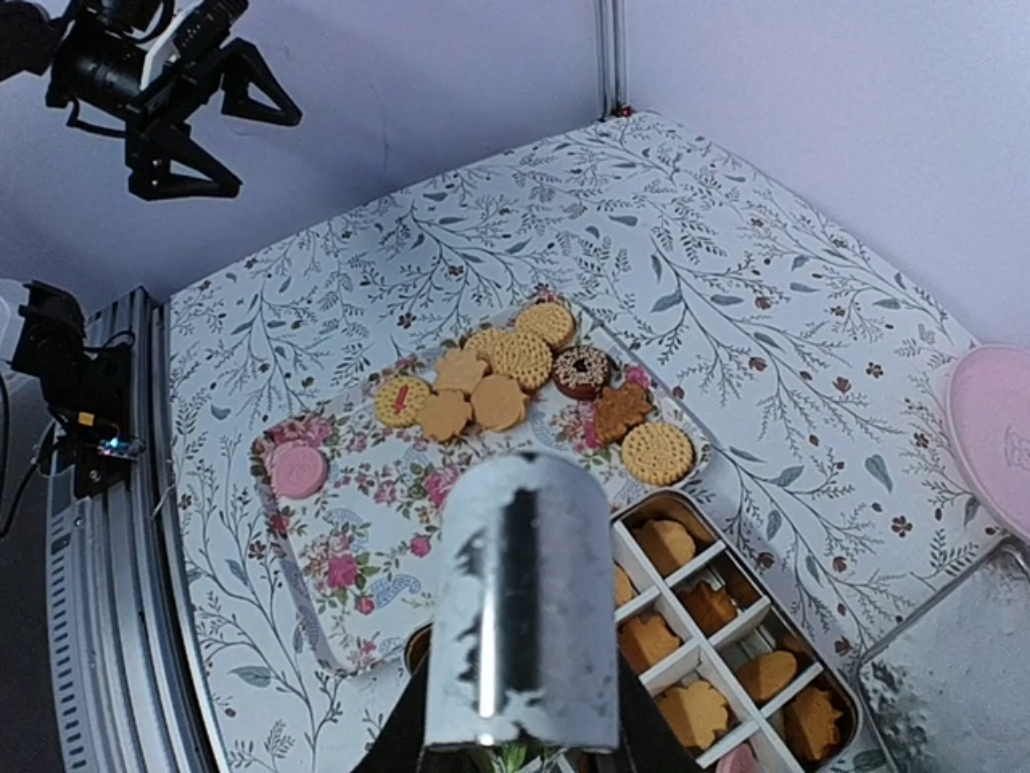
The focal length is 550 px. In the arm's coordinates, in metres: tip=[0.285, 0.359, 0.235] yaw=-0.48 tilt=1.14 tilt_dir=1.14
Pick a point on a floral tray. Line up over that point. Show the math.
Floral tray: pixel (356, 543)
Going straight down, the gripper lands at: (524, 663)
Error right in the image ≈ -0.136 m
Error up in the image ≈ 0.125 m
Image right, in the arm's axes = (cos(yaw), sin(yaw)) = (cos(-0.48), sin(-0.48)) = (0.887, -0.462)
Image up, in the arm's axes = (-sin(yaw), cos(yaw)) = (0.462, 0.887)
Move = error right * image right + error up * image up = -0.136 * (0.887, -0.462) + 0.125 * (0.462, 0.887) = (-0.063, 0.174) m
Goal = tip + move = (0.285, 0.359) + (-0.063, 0.174) = (0.222, 0.533) m
Length of the move = sqrt((-0.063)^2 + 0.174^2) = 0.185 m
Lined up to begin with (within 0.02 m)? 0.185 >= 0.02, so no
